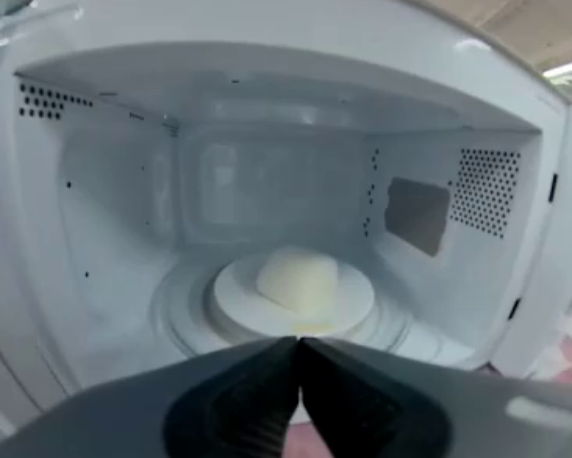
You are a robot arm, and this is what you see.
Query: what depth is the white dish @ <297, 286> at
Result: 20.1 centimeters
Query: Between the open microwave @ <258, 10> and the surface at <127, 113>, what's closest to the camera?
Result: The open microwave @ <258, 10>
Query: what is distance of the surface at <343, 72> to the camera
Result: 8.7 centimeters
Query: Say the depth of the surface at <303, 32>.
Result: 6.7 centimeters
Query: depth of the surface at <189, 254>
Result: 31.2 centimeters
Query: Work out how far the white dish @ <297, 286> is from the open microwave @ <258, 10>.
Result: 18.8 centimeters
